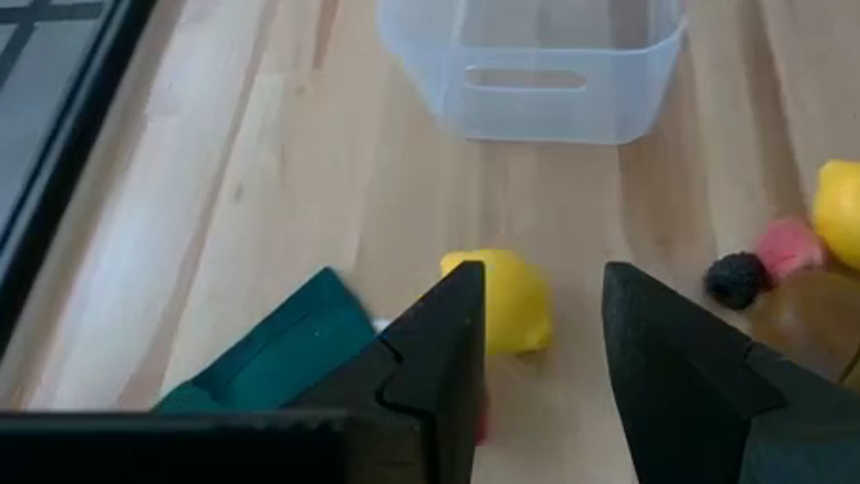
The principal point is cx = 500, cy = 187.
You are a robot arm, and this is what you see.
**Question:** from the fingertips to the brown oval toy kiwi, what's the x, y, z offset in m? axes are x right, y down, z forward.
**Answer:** [0.113, 0.031, 0.118]

